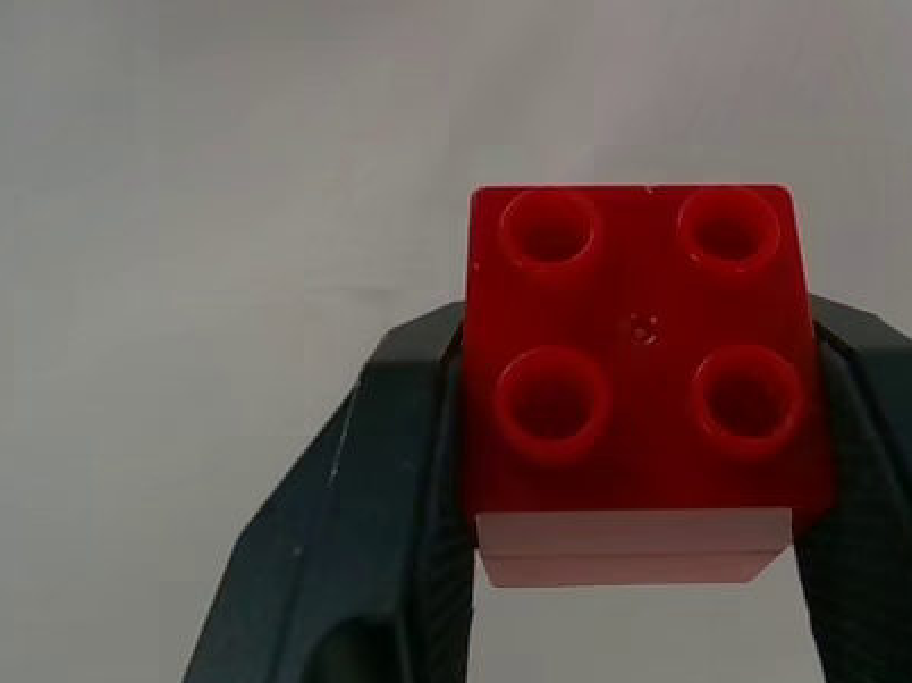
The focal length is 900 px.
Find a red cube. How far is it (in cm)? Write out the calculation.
Pixel: (640, 375)
Endpoints: (466, 384), (820, 384)
Size in pixels = 820 - 466 = 354 px
Real size ≈ 3.1 cm
Depth = focal length × real size / size in pixels = 900 × 3.1 / 354 = 7.9 cm
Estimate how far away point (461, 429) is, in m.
0.076
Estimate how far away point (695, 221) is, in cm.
8.3
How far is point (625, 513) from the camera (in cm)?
7.4
